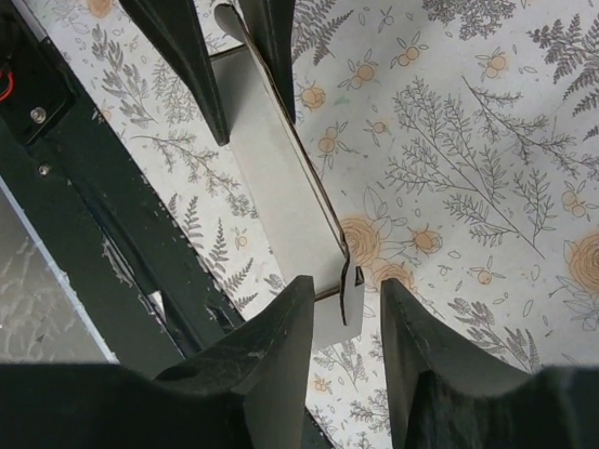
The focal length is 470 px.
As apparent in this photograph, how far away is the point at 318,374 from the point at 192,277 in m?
0.132

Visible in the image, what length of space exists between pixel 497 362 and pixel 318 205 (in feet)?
0.331

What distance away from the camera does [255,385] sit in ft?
0.210

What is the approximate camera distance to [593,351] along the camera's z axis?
0.947 feet

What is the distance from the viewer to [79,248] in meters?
0.440

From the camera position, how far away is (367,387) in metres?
0.344

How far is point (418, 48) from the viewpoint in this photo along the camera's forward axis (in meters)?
0.335

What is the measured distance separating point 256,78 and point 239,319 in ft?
0.740

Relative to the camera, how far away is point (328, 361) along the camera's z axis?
35.6cm

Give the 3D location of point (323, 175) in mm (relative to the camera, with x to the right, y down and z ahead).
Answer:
(19, -37, 360)

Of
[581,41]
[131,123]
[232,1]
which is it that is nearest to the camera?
[581,41]

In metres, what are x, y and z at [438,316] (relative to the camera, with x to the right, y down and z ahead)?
(0.100, 0.066, 0.327)

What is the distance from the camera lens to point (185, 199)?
405mm

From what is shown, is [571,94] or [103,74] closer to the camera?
[571,94]

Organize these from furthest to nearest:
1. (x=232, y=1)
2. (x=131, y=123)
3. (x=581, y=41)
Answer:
(x=131, y=123)
(x=232, y=1)
(x=581, y=41)

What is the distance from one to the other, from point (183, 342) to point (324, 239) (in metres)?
0.274

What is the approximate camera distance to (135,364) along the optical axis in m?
0.416

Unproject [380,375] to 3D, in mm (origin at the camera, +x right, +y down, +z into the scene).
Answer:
(61, 112, 341)

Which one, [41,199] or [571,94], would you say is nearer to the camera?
[571,94]

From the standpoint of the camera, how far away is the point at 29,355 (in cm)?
46.0

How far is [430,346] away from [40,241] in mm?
456

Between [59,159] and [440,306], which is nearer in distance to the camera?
[440,306]

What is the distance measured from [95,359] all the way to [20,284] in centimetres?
10.9
